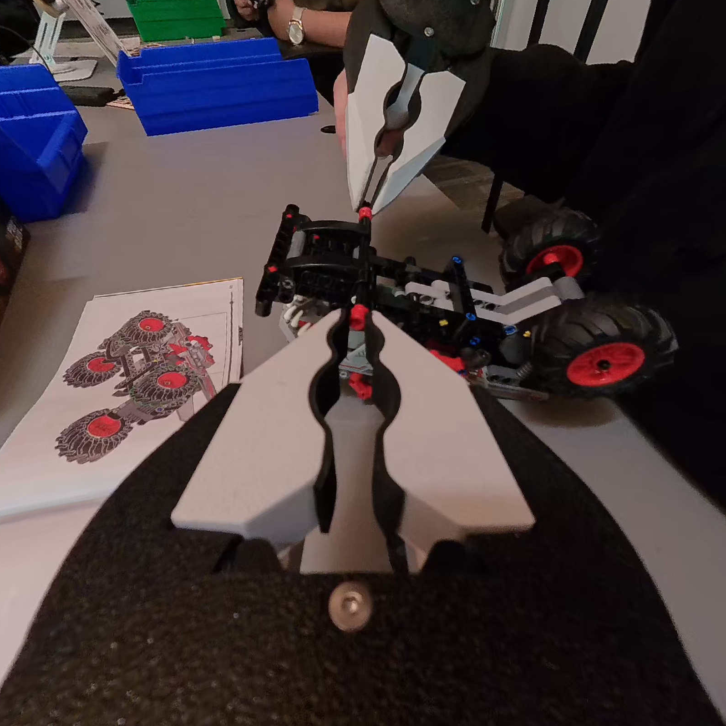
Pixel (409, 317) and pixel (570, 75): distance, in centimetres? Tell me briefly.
A straight line from pixel (409, 317) to pixel (570, 75) would be 28 centimetres long.

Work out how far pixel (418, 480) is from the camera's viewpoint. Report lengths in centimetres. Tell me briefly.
Pixel (418, 480) appears at a camera distance of 7 centimetres.

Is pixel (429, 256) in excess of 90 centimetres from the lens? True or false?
False.

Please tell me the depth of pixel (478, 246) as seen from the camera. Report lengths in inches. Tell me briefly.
Relative to the camera, pixel (478, 246) sits at a depth of 14 inches.

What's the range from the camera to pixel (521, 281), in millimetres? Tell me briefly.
Relative to the camera, pixel (521, 281) sits at a depth of 211 millimetres.

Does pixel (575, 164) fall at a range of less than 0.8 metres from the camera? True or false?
True.

